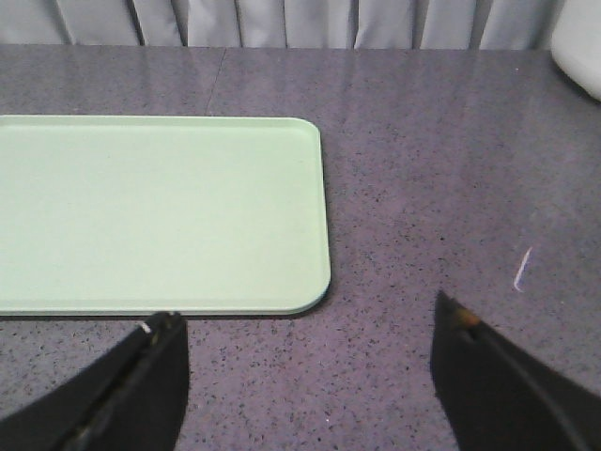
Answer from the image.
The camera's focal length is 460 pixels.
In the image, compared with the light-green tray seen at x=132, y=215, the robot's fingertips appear lower.
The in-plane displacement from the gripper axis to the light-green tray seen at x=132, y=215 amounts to 15 cm to the left and 7 cm down.
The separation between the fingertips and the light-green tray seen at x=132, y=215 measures 33 cm.
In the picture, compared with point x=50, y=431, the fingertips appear higher.
